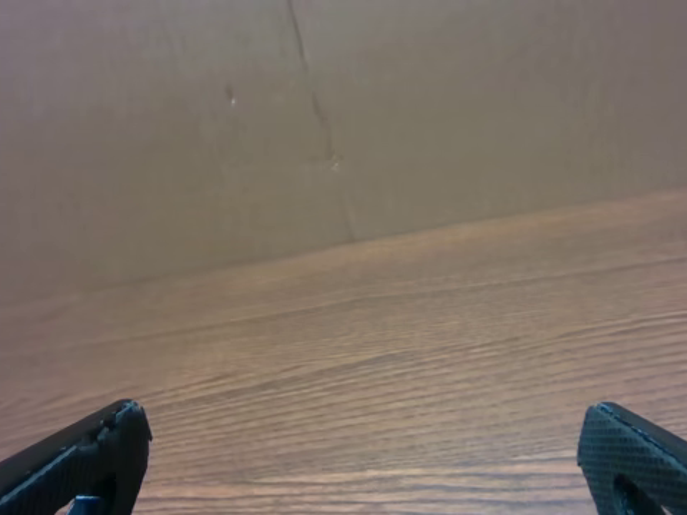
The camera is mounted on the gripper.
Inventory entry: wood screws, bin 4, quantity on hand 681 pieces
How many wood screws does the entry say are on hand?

681 pieces

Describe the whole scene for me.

Two dark gripper fingers reach in from the lower left and lower right corners over a brown surface with a wood-grain pattern. Behind it is a plain brownish panel with a thin crease or crack running down it. Nothing is held between the fingers.

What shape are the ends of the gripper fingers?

They are narrow and tapered, with rounded tips.

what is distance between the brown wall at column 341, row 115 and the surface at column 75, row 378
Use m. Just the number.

0.424

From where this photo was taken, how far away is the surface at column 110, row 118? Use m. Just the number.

0.606

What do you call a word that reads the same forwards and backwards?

A word that reads the same in both directions is called a palindrome.

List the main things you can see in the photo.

Two gripper fingers, a wood-grain surface, a brown upright panel

